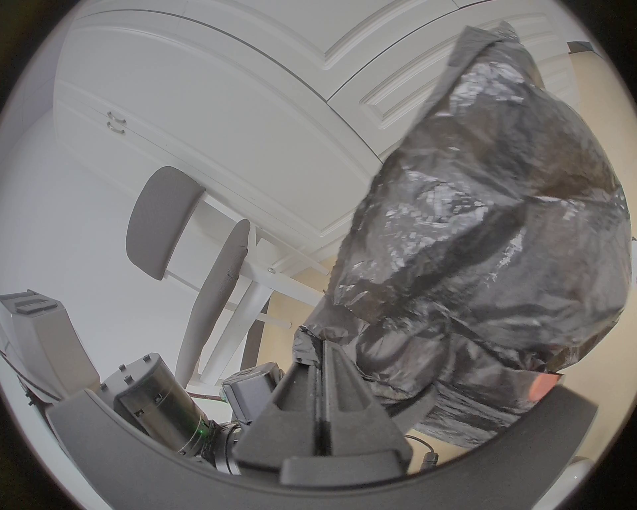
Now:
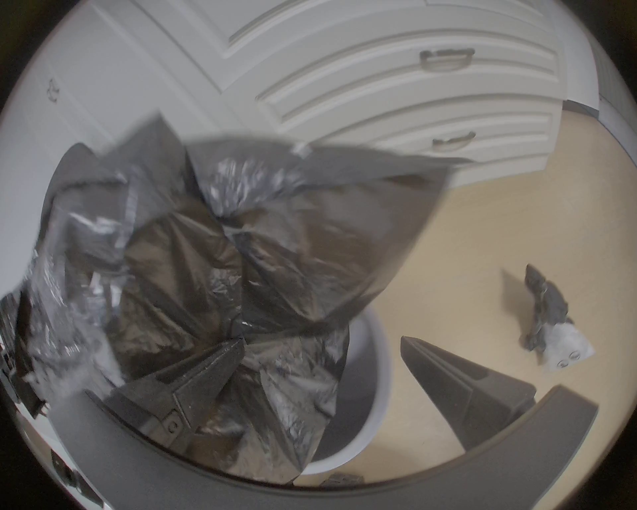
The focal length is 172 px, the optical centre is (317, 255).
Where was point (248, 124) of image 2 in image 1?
[353, 126]
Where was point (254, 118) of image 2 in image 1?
[358, 120]
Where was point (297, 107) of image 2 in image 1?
[394, 106]
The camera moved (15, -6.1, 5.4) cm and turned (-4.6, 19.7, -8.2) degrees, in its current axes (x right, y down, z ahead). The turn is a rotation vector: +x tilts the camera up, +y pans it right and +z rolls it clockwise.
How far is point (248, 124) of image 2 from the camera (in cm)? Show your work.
In image 1: (353, 126)
Lens distortion: too large to triangulate
Estimated depth ≈ 27.8 cm
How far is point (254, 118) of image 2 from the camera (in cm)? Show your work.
In image 1: (358, 120)
Lens distortion: too large to triangulate
Estimated depth ≈ 26.7 cm
